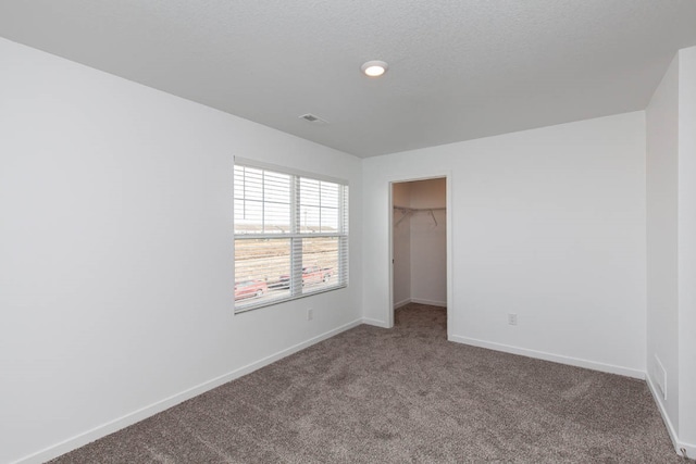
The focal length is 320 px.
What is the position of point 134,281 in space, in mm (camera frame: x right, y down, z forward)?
(-1550, 363, 2344)

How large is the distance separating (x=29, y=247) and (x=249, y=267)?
1.61 meters

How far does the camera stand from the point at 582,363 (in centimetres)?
318

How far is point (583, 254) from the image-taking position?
10.5ft

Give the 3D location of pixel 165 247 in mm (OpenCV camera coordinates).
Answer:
(-1424, 119, 2527)

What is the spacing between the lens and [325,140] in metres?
3.81

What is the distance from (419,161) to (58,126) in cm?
354

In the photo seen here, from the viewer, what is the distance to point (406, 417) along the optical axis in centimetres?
235

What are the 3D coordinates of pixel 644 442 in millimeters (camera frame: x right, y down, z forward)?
(1882, 1340, 2053)

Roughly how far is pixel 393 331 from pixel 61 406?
3.36 metres

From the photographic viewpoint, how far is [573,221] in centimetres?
324

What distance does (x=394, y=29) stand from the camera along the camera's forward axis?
173cm

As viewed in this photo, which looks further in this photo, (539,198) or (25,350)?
(539,198)

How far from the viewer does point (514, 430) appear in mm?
2180

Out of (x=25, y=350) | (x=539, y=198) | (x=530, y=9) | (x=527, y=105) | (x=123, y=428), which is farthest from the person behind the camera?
(x=539, y=198)

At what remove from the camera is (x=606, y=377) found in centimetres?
294

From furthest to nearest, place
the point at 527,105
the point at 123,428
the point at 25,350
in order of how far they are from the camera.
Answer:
1. the point at 527,105
2. the point at 123,428
3. the point at 25,350

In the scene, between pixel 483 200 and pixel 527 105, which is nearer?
pixel 527 105

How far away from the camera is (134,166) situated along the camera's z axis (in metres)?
2.35

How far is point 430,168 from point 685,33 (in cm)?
252

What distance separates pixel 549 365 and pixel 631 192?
1813 mm

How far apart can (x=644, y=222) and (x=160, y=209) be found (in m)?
4.16

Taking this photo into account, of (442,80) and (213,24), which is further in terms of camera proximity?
(442,80)
